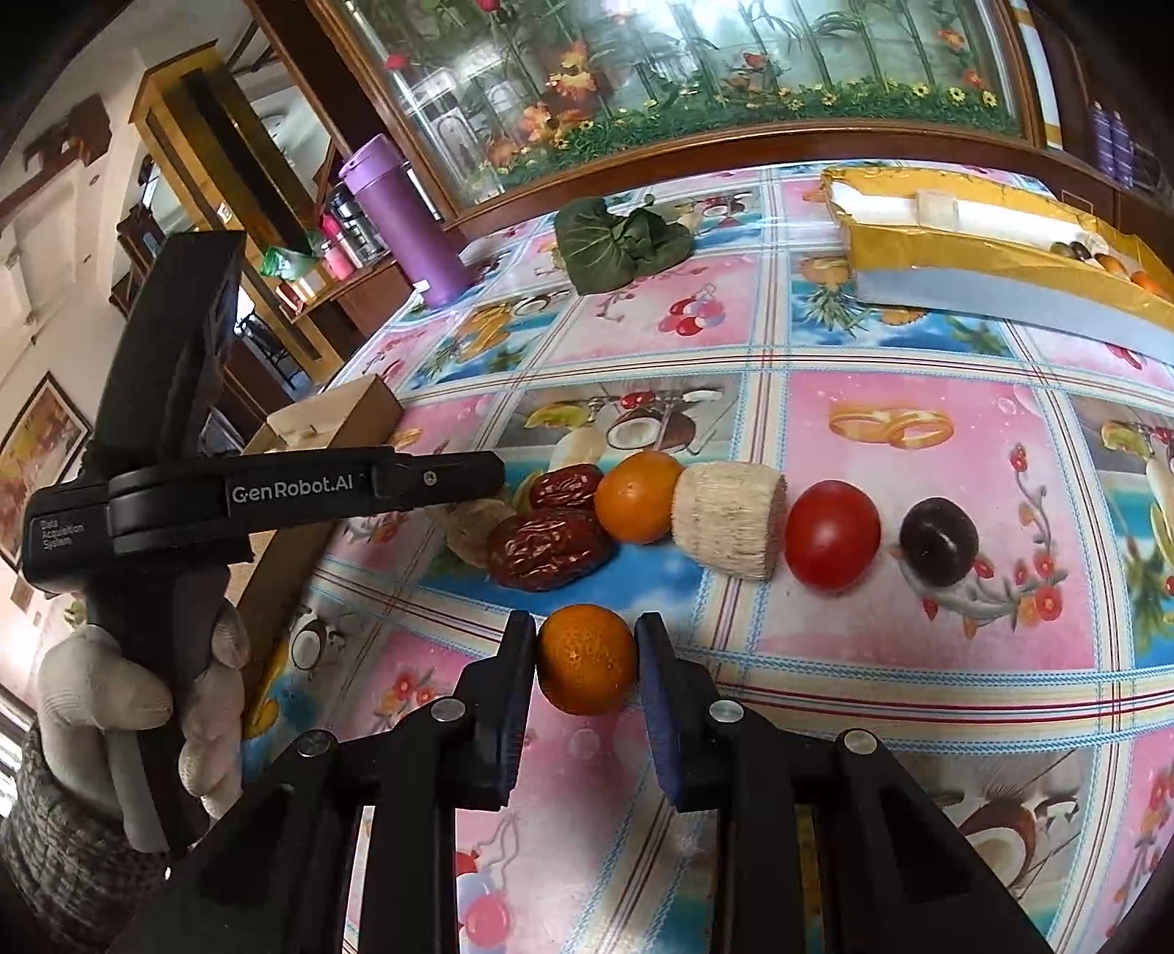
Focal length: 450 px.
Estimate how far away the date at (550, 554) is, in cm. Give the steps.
Real size ≈ 2.8 cm
Edge pixels: (537, 510), (559, 586)
Size in pixels = √((559 − 537)² + (586 − 510)²) = 79 px
Distance = focal length × real size ÷ size in pixels = 450 × 2.8 ÷ 79 = 15.9 cm
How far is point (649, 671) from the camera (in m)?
0.093
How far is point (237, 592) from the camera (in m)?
0.259
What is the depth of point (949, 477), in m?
0.120
